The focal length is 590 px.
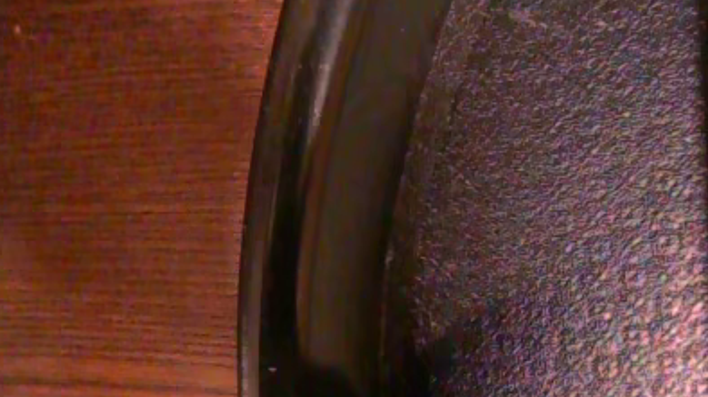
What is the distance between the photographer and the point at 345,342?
95mm

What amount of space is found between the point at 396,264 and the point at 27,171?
74 mm

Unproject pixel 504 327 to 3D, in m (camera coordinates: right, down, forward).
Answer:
(0.024, 0.021, 0.092)

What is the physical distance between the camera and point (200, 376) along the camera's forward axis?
112 millimetres

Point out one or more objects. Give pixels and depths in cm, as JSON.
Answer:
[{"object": "worktop", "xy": [101, 220], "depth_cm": 11.4}]

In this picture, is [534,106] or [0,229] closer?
[534,106]

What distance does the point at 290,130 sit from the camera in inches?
3.12

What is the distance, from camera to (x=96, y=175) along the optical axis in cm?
11.2

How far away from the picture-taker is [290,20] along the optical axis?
0.254ft

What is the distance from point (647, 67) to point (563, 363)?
0.047 m

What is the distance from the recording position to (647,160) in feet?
0.268

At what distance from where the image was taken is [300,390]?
3.56 inches

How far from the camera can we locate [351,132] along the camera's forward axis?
87mm

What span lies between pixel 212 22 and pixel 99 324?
0.063 m

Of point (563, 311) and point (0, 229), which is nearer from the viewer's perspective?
point (563, 311)

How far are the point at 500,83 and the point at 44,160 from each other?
0.086 meters

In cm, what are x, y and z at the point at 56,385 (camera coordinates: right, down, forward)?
(-6.1, 3.9, 12.3)

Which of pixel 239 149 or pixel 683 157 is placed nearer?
pixel 683 157
